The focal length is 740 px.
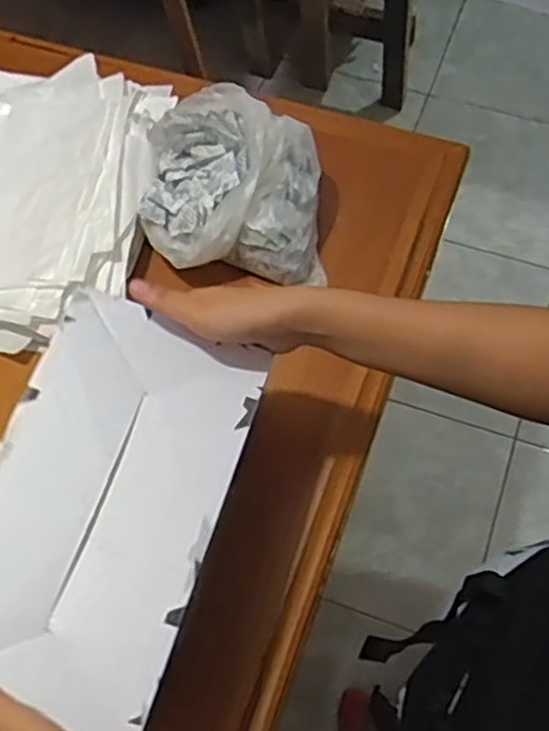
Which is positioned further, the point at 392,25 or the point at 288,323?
the point at 392,25

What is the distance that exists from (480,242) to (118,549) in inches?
48.80

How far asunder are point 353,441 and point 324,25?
49.09 inches

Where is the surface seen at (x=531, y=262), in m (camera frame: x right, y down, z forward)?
(0.539, -0.217, 1.527)

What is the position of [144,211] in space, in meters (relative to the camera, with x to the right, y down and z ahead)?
(-0.120, -0.143, 0.697)

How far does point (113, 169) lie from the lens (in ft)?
2.312

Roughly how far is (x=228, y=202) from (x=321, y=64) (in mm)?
1202

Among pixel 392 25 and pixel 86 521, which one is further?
pixel 392 25

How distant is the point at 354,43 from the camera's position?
1647 millimetres

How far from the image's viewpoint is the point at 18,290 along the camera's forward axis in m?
0.680

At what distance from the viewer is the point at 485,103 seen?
1.660m

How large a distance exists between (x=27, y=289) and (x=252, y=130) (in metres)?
0.249

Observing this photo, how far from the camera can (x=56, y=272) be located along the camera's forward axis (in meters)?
0.675

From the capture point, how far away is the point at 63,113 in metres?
0.754

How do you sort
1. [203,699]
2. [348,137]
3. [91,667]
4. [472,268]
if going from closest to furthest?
[91,667] → [203,699] → [348,137] → [472,268]

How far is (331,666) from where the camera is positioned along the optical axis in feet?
4.092

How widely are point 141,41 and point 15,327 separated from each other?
5.273ft

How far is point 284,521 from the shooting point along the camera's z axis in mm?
672

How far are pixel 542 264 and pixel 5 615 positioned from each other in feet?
4.366

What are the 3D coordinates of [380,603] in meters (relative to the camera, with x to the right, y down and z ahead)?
(0.182, 0.406, 1.262)

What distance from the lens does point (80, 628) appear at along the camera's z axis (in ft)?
1.495

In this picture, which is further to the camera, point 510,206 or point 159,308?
point 510,206

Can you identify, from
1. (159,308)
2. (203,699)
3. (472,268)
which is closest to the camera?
(159,308)
